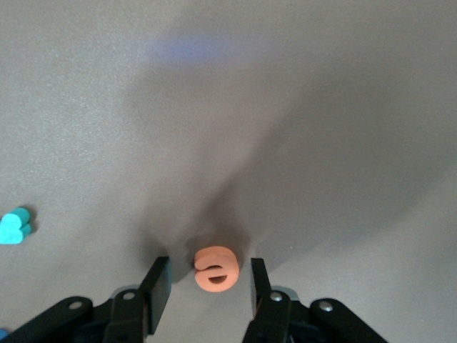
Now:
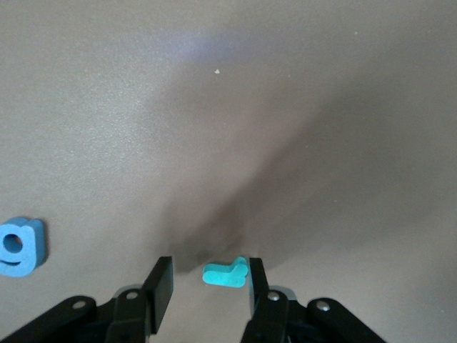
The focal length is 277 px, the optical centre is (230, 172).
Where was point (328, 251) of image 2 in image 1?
[126, 191]
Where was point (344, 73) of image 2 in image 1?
out of view
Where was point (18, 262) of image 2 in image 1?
out of view
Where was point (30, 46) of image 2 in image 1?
out of view
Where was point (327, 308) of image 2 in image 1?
on the gripper
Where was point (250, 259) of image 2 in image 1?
on the gripper
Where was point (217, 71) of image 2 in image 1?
out of view
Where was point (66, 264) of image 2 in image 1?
out of view
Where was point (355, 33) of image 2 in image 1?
out of view
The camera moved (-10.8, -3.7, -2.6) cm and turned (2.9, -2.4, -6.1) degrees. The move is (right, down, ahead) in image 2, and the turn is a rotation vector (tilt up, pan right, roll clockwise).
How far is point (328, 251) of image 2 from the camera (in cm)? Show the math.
Same point in image 1: (126, 191)
Lens distortion: small
Corrected for the turn = (126, 191) rotated by (-2.9, 2.4, 6.1) degrees = (137, 194)
Shift in x = 137 - 328 = -191 px
Pixels from centre = 137 - 230 = -93 px
Depth = (focal length * move right - pixels from centre * move ahead) / shift = (277 * (-10.8) - (-93) * (-2.6)) / (-191) = (-2991.6 - 241.8) / (-191) = -3233.4 / (-191) = 16.9 cm
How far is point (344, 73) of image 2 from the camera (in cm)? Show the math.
Same point in image 1: out of view, so can't triangulate
Depth ~ 14.4 cm
